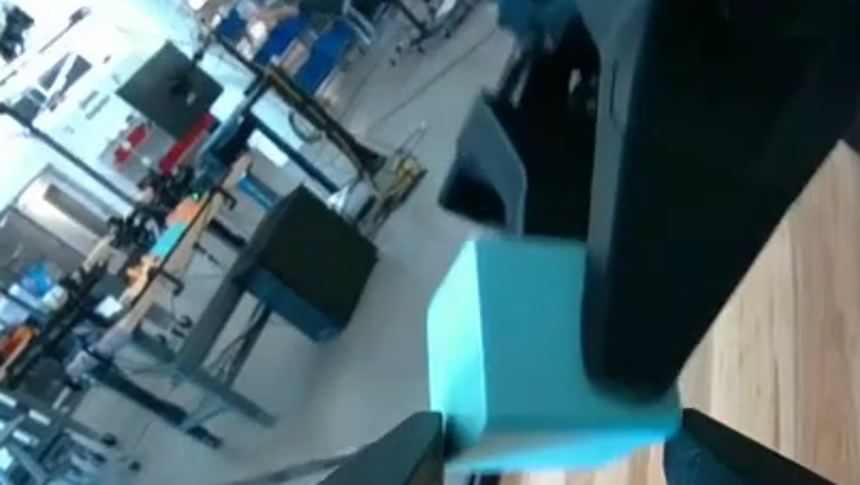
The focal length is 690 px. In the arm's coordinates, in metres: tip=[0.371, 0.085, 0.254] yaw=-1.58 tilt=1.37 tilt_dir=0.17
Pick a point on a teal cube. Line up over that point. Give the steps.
Teal cube: pixel (534, 421)
Going straight down, the gripper lands at: (563, 445)
Error right in the image ≈ 0.006 m (measured in the arm's xy plane; from this camera angle, the point appears left of the landing spot)
Error up in the image ≈ -0.010 m (measured in the arm's xy plane; from this camera angle, the point appears above the landing spot)
Image right, in the arm's axes = (cos(yaw), sin(yaw)) = (cos(-1.58), sin(-1.58)) = (-0.009, -1.000)
Image up, in the arm's axes = (-sin(yaw), cos(yaw)) = (1.000, -0.009)
Move = error right · image right + error up · image up = 0.006 · (-0.009, -1.000) + (-0.010) · (1.000, -0.009) = (-0.010, -0.006) m
Goal = tip + move = (0.371, 0.085) + (-0.010, -0.006) = (0.361, 0.079) m
Distance to move = √((-0.010)² + (-0.006)²) = 0.012 m
Lined up already (within 0.02 m)? 0.012 < 0.02, so yes
